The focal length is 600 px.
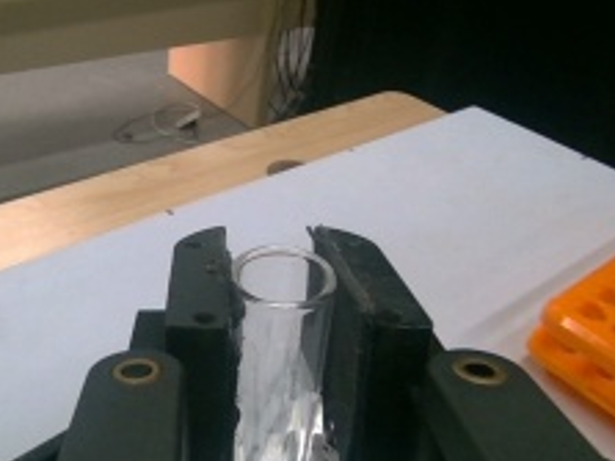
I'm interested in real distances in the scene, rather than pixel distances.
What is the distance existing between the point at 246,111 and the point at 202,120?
0.536ft

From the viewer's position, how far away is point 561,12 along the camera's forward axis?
123.2 centimetres

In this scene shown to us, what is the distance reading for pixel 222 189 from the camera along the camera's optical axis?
1.697ft

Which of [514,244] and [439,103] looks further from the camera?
[439,103]

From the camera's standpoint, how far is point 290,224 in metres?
0.456

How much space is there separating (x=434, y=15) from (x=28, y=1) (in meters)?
0.969

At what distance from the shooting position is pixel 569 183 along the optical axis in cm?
57.5

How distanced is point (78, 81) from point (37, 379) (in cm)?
217.4

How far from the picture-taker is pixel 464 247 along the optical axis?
0.469 m

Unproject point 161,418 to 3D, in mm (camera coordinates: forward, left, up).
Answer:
(63, 16, -20)

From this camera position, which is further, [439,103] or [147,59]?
[147,59]

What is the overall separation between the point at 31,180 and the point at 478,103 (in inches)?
46.94

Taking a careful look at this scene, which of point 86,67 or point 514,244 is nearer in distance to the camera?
point 514,244

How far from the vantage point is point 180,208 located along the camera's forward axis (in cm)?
45.0

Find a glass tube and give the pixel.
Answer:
(277, 354)

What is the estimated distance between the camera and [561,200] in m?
0.550

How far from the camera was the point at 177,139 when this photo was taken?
1.961 meters

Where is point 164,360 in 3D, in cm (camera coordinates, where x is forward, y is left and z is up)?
(7.3, 1.8, -1.6)
